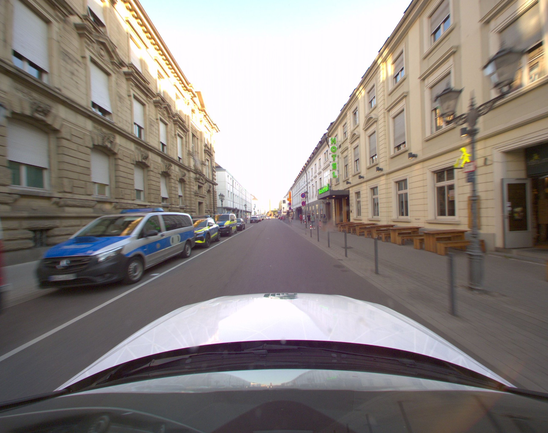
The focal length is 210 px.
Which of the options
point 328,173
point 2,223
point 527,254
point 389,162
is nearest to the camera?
point 2,223

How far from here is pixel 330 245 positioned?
33.8 feet

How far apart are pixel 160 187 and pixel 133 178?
334 centimetres

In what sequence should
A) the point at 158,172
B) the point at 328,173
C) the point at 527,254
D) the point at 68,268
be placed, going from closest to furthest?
the point at 68,268
the point at 527,254
the point at 158,172
the point at 328,173

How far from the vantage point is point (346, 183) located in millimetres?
19132

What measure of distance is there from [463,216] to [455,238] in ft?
3.17

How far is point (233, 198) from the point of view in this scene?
5312 centimetres

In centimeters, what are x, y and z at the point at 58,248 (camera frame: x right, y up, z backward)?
(-500, -74, -467)

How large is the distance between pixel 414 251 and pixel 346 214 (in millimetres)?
14331

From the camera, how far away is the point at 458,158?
24.8 feet

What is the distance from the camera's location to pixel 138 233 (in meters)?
5.34

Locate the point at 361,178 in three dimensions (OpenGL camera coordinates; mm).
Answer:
(6860, 2985, -16869)

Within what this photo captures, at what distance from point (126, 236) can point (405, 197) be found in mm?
13700

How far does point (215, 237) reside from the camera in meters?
12.6

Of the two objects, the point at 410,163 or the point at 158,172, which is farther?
the point at 158,172

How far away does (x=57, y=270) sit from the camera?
440cm

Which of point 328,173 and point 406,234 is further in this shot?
point 328,173

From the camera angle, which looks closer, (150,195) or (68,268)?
(68,268)

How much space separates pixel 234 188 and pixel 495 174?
5111cm

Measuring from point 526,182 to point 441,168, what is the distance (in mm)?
2808

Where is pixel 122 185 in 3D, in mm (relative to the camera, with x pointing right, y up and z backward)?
(-10374, 1989, -13720)

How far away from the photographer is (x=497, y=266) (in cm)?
551

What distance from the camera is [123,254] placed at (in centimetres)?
500
